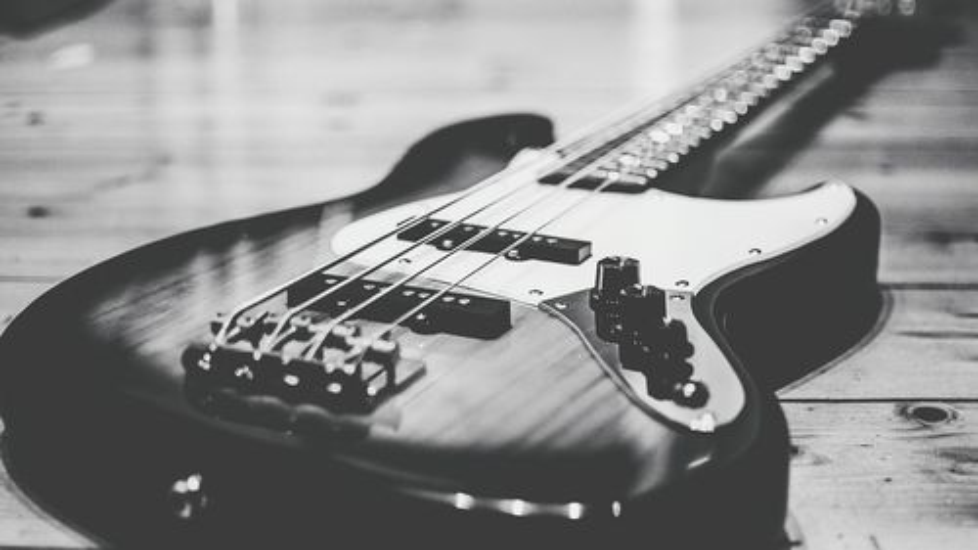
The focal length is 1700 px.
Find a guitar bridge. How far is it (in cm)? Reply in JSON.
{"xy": [296, 370], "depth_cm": 57.0}
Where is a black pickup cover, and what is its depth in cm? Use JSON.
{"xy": [403, 300], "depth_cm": 63.6}
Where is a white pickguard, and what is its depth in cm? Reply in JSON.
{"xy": [619, 229], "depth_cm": 73.2}
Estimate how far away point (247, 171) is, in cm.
96.9
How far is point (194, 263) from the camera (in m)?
0.676
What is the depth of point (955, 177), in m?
0.947
